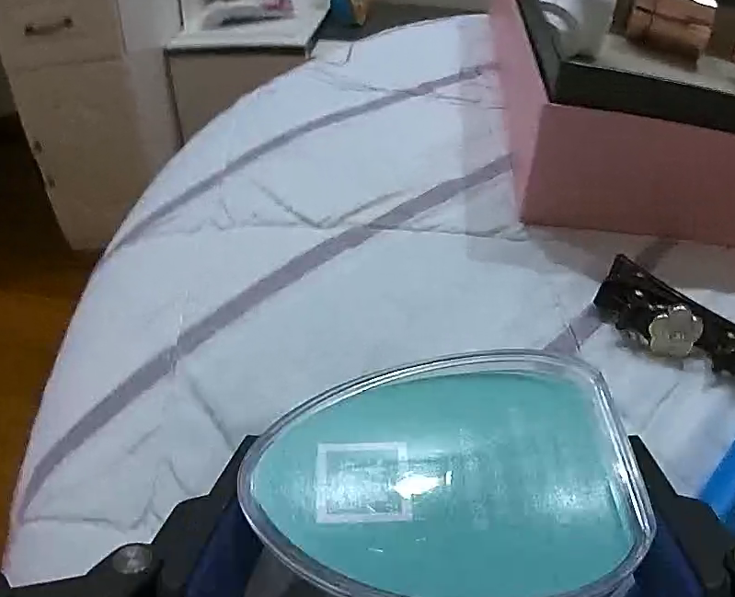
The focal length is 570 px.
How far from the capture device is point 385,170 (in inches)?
7.86

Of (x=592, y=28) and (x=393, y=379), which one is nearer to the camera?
(x=393, y=379)

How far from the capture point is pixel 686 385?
0.135m

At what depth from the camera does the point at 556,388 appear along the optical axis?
102 mm

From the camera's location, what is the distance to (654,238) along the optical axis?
0.591 ft

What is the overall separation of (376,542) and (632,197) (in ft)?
0.471

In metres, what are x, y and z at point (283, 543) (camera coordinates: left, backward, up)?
(0.014, -0.085, -0.039)

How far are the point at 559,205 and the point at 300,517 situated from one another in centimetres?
13.5

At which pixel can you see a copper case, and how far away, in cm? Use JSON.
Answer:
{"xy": [665, 13], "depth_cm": 27.9}

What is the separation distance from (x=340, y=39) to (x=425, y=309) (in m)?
1.047

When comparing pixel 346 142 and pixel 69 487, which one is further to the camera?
pixel 346 142

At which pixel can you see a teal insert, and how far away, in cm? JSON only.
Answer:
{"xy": [444, 497], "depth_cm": 8.8}

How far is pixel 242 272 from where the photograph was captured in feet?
0.533

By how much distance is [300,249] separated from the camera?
16.9 centimetres

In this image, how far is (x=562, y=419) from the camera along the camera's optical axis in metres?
0.097

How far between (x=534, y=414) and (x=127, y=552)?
2.92 inches

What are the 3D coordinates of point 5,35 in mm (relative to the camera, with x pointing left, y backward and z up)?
(697, -822, 483)

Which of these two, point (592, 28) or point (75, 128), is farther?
point (75, 128)

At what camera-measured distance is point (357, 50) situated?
279 millimetres
